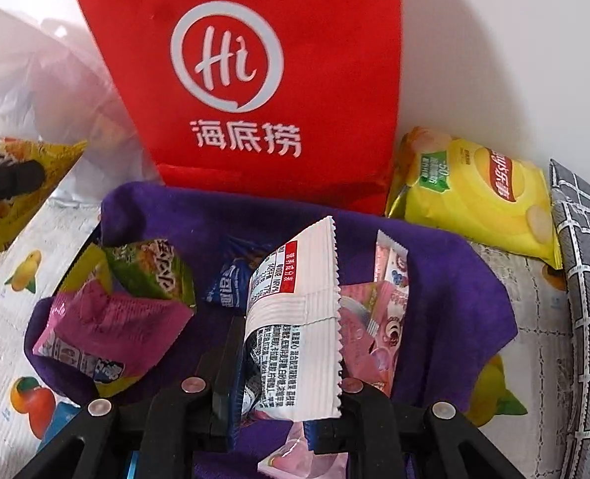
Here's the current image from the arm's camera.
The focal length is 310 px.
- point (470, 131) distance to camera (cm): 27.8
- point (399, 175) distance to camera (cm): 25.0
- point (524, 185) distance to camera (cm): 22.8
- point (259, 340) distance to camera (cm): 8.1
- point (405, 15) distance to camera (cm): 21.2
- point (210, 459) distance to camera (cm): 15.1
